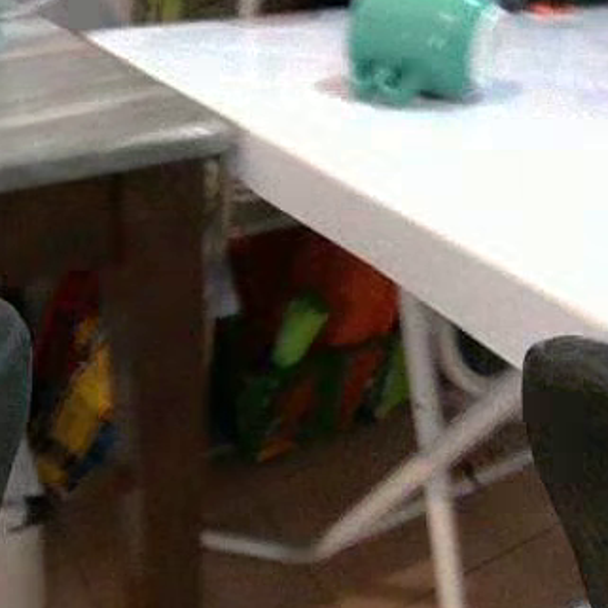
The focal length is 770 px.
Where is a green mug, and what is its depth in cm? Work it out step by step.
Pixel: (423, 31)
Endpoints: (350, 32), (490, 52)
Size in the image = √((490 - 350)² + (52 - 32)²) = 141 px
Real size ≈ 10.0 cm
Depth = focal length × real size / size in the image = 770 × 10.0 / 141 = 54.6 cm
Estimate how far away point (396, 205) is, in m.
0.388
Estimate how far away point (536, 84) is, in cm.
60.8
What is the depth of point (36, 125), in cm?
49.1
